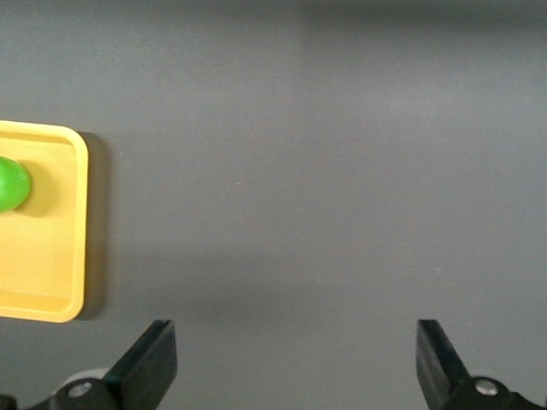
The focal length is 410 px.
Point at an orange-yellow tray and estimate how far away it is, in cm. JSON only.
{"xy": [30, 246], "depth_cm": 57.6}
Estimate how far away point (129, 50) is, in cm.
54.2
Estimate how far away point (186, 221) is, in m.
0.563
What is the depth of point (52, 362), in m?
0.596
